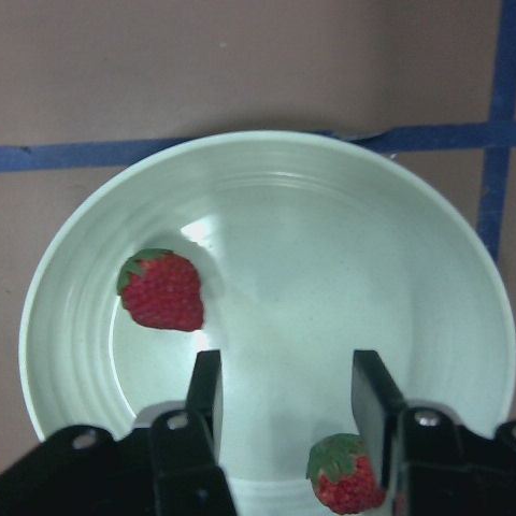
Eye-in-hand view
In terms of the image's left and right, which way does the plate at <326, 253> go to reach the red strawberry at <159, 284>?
left

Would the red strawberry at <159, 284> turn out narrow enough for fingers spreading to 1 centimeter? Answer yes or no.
no

